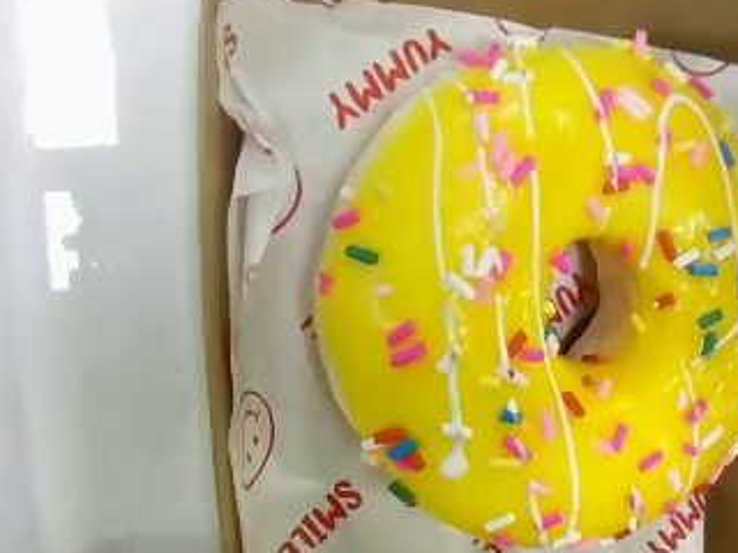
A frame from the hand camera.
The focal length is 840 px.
Depth to the spot at pixel column 716, row 542, please. -> Approximately 18.1 centimeters
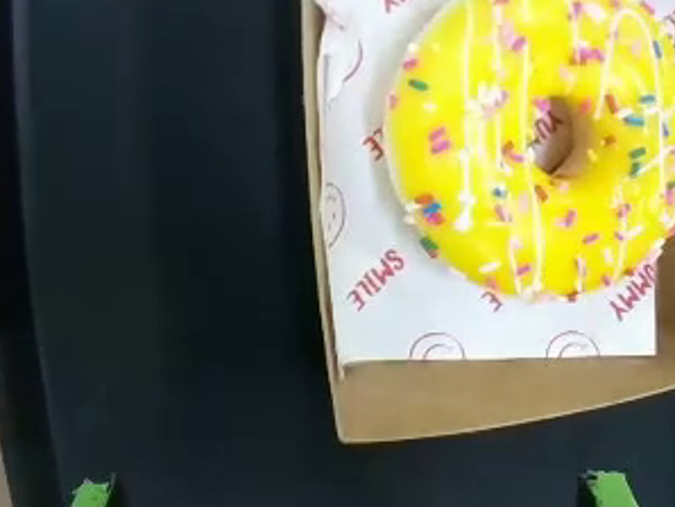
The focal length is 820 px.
Depth to the spot at pixel column 463, row 116, please. -> Approximately 20.0 centimeters
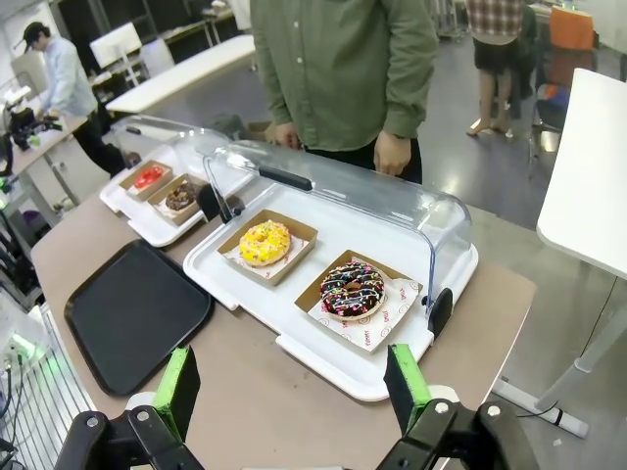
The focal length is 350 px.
Depth to the dark sprinkled donut at pixel column 353, row 288, please. -> Approximately 50.3 centimeters
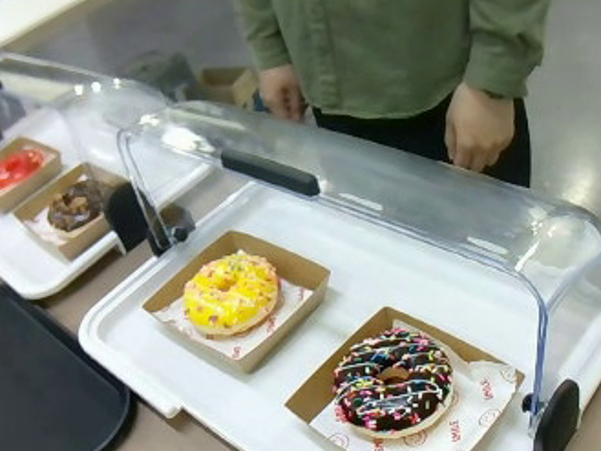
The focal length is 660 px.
Depth to the brown cardboard holder at pixel column 293, row 322, please. -> Approximately 59.1 centimeters
